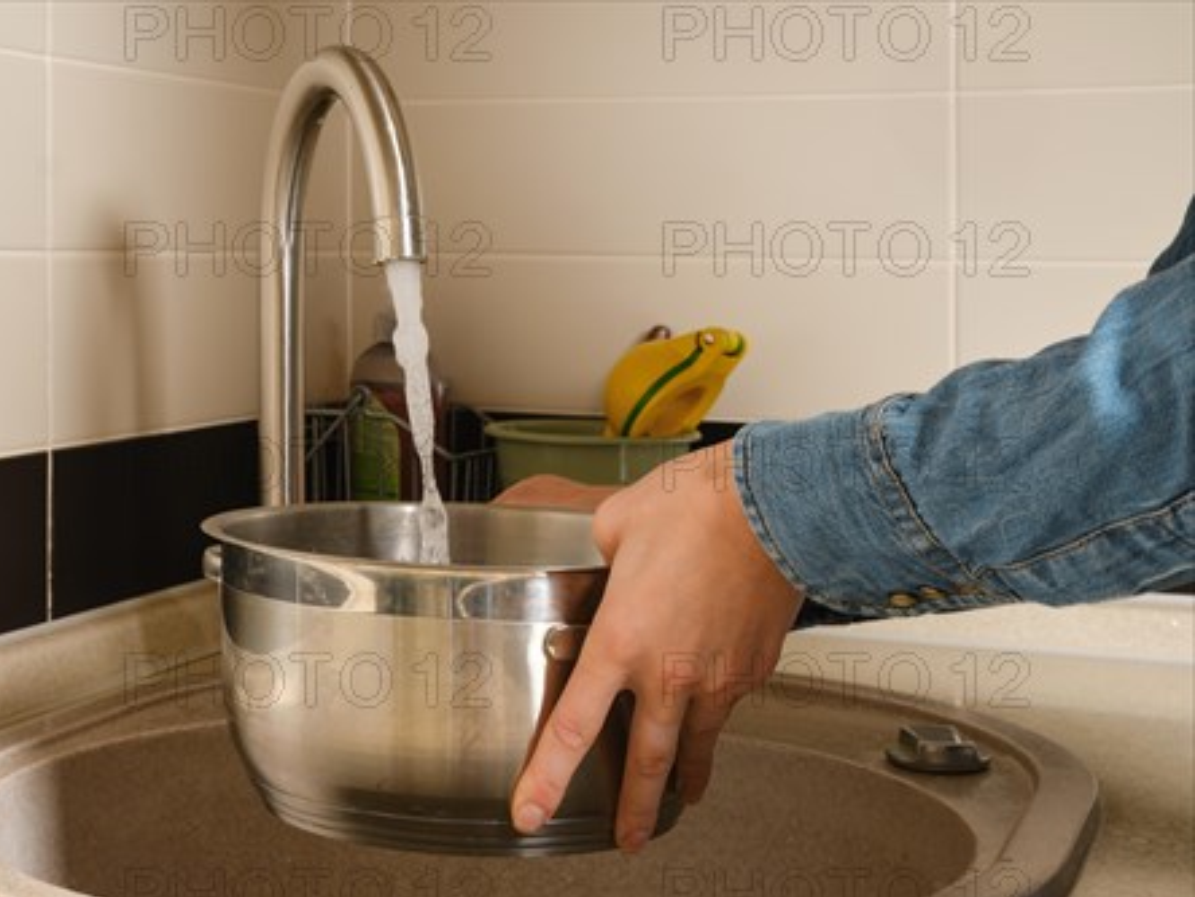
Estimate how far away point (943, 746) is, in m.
1.23
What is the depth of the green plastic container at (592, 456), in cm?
160.2
